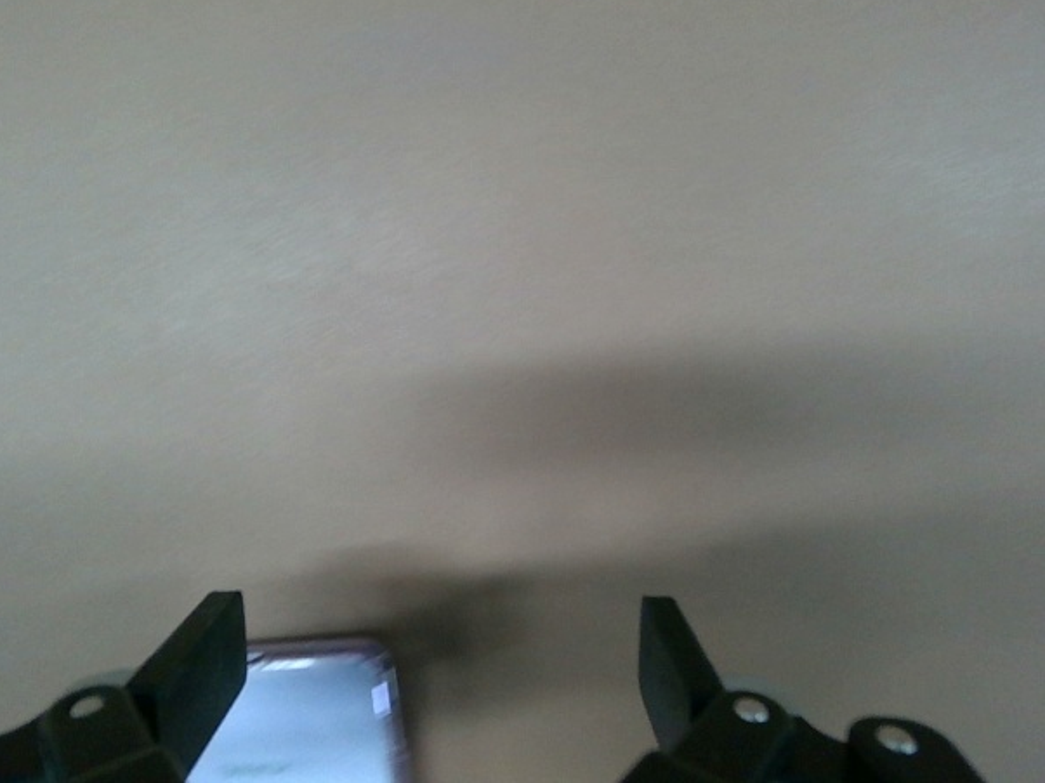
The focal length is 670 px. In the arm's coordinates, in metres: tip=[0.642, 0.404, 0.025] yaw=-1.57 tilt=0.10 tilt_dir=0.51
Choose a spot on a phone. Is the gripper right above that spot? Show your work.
Phone: at (302, 714)
Going straight down, the gripper lands at: (459, 579)
Offset right in the picture ≈ -0.040 m
Offset up in the picture ≈ -0.031 m
Picture right, in the arm's axes = (cos(yaw), sin(yaw)) = (cos(-1.57), sin(-1.57)) = (0.001, -1.000)
Picture up, in the arm's axes = (-sin(yaw), cos(yaw)) = (1.000, 0.001)
Move = offset right × picture right + offset up × picture up = -0.040 × (0.001, -1.000) + (-0.031) × (1.000, 0.001) = (-0.031, 0.040) m
New position = tip + move = (0.642, 0.404) + (-0.031, 0.040) = (0.611, 0.444) m
Distance to move = √((-0.031)² + 0.040²) = 0.051 m
Lined up (within 0.02 m)? 0.051 ≥ 0.02, so no
